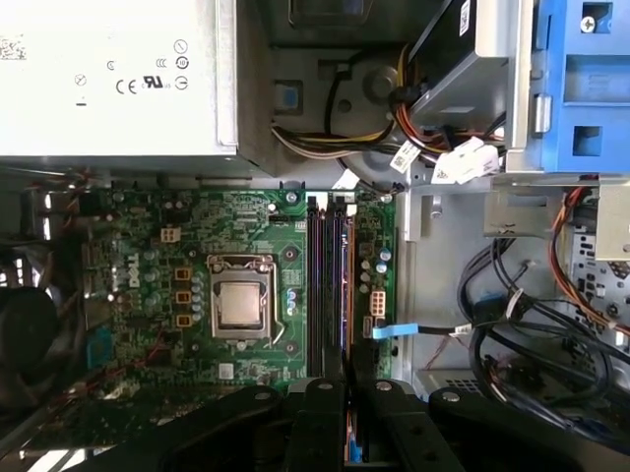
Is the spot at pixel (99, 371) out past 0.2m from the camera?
Yep

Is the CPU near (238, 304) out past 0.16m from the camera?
Yep

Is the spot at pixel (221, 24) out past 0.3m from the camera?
Nope

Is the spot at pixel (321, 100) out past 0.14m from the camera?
Yep

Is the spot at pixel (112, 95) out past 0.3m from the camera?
Nope

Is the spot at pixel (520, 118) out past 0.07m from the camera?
Yep

